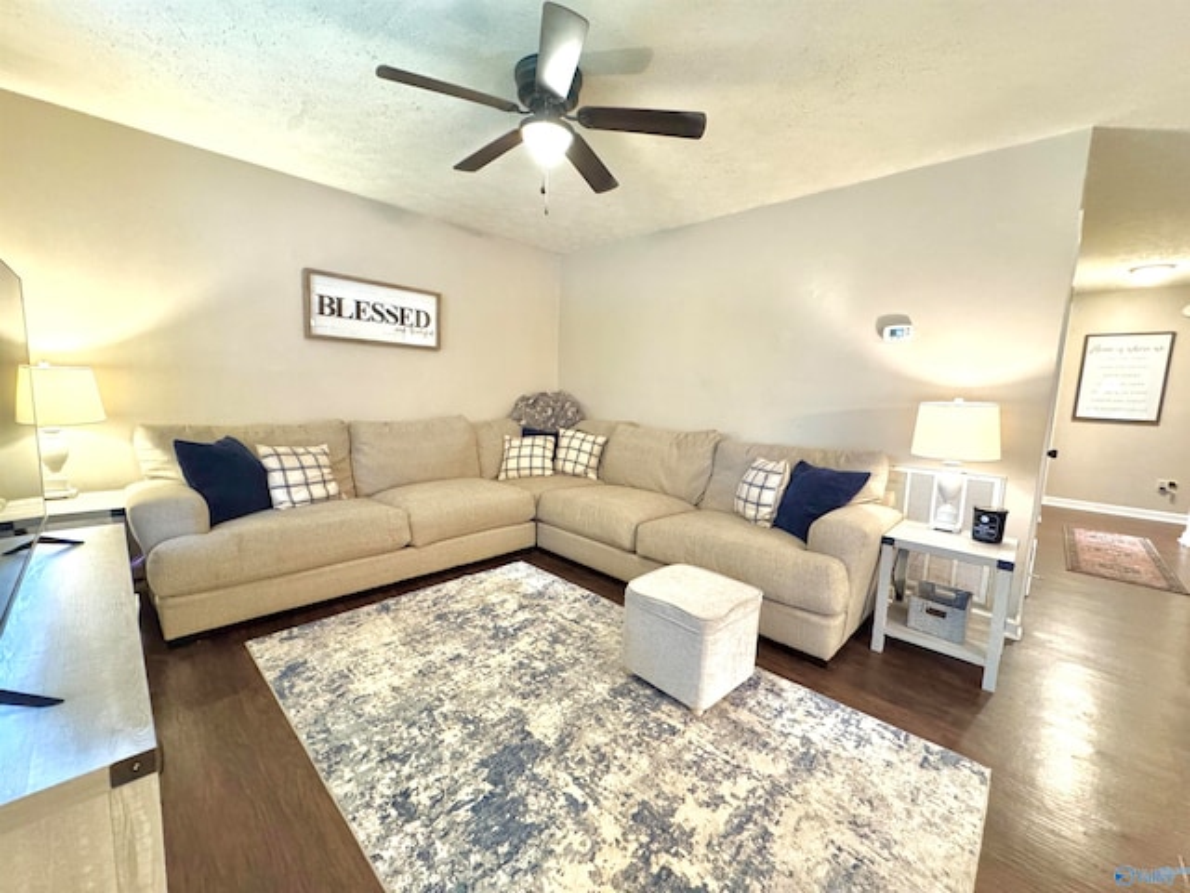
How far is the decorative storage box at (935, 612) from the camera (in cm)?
229.3
